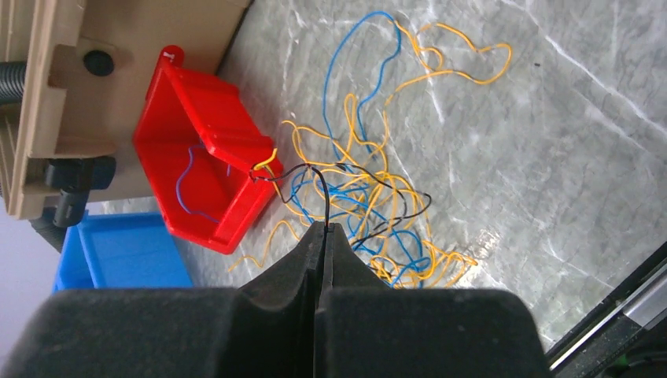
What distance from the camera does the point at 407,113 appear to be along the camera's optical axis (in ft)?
0.858

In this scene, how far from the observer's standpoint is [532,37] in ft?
0.678

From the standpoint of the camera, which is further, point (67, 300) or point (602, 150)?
point (602, 150)

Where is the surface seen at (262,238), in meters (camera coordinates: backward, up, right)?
(-0.378, -0.056, -0.086)

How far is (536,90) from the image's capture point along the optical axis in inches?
8.13

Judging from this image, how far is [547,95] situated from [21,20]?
0.587 metres

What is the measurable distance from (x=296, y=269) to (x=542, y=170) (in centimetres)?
18.0

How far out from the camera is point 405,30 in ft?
0.852

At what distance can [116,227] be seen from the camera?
46.8 cm

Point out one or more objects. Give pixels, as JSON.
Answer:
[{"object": "black cable", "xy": [326, 202]}]

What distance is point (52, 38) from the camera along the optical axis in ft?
0.874

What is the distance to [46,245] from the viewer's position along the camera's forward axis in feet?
2.308

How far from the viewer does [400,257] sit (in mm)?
269

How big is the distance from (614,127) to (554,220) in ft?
0.194

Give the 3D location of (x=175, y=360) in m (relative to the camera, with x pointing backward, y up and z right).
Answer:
(-0.029, -0.015, -0.014)

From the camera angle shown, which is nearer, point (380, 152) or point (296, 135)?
point (380, 152)

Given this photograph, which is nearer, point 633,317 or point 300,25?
point 633,317

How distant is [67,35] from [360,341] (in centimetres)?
35.4
